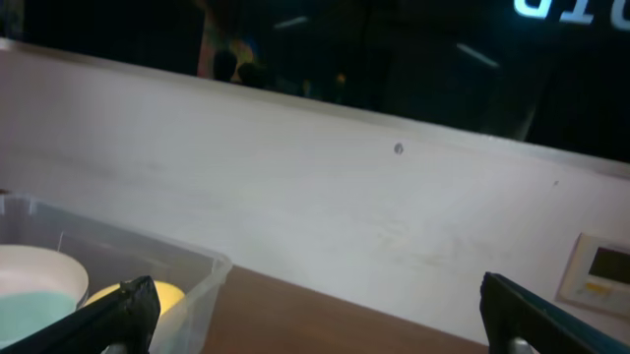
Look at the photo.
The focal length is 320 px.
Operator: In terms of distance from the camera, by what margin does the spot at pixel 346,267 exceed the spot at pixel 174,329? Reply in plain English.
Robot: By about 319 millimeters.
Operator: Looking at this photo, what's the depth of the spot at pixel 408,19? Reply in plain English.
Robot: 598 millimeters.
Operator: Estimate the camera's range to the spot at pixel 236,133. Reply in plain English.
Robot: Around 683 millimeters.
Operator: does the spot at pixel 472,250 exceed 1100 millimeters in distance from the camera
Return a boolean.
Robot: False
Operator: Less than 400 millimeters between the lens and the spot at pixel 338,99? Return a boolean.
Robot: False
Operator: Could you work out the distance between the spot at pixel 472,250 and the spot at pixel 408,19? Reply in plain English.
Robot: Best guess: 451 millimeters.
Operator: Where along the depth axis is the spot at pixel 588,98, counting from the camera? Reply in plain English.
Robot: That's 543 millimeters.
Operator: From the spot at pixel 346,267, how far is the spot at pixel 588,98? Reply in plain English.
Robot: Somewhere around 530 millimeters.
